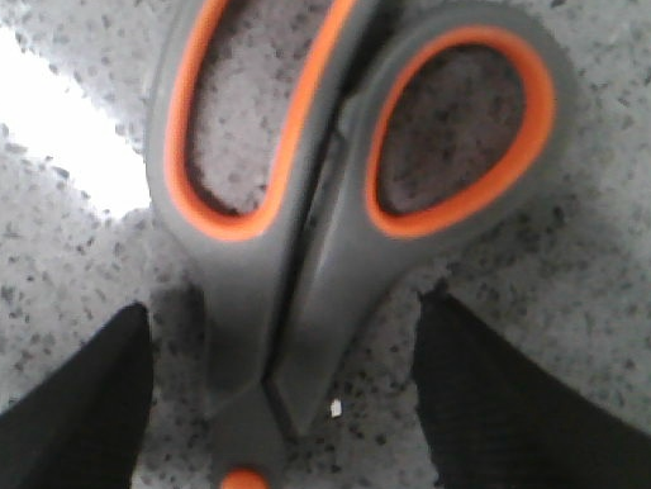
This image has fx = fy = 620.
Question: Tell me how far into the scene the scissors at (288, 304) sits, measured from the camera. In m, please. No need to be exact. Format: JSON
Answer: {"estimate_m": 0.12}

